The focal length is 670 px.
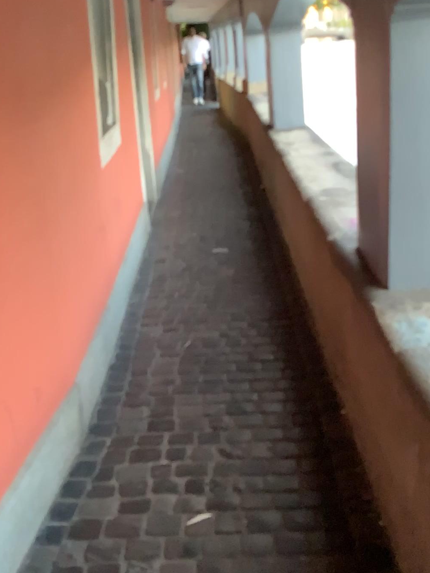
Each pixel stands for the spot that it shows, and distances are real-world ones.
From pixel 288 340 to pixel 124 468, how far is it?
1158 millimetres

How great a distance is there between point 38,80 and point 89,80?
34.5 inches

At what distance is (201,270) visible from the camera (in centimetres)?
428

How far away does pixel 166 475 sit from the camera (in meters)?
2.30

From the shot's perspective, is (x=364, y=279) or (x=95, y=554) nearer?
(x=95, y=554)

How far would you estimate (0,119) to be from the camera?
1818mm

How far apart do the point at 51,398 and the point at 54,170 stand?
773mm

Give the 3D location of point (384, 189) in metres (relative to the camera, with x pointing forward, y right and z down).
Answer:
(2.06, 0.53, -0.30)

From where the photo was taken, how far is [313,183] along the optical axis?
3940 mm

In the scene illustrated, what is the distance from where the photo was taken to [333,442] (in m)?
2.43

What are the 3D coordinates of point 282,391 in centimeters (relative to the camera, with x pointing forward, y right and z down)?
(278, 27, 43)

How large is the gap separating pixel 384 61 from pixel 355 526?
138 cm

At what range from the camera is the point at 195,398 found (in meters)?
2.77

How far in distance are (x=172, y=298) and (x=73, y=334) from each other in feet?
4.26

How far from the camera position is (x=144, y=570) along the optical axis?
1906 millimetres

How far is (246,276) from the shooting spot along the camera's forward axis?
4.12 m

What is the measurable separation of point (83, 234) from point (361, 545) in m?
1.57

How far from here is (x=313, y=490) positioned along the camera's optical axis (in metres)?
2.18

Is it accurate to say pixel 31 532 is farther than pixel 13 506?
Yes

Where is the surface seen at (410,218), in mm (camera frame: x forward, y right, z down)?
(2100, 619, -215)
